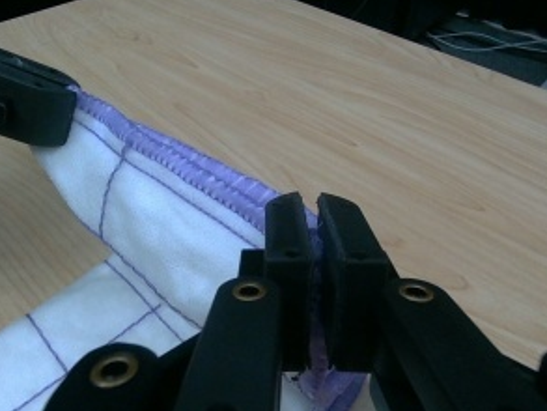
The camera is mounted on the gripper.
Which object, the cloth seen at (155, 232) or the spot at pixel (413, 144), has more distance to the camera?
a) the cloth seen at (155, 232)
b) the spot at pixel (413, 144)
b) the spot at pixel (413, 144)
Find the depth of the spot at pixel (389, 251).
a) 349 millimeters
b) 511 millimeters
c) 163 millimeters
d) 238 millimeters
d) 238 millimeters
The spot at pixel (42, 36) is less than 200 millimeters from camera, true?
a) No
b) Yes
a) No
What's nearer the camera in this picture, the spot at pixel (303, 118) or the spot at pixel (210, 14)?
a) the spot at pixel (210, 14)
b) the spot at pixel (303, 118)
b) the spot at pixel (303, 118)
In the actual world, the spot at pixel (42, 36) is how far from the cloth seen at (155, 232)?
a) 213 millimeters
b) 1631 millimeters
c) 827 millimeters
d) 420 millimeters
d) 420 millimeters
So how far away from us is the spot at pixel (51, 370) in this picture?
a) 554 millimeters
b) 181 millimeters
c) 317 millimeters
b) 181 millimeters
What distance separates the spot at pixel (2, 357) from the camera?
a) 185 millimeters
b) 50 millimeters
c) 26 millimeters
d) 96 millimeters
a) 185 millimeters
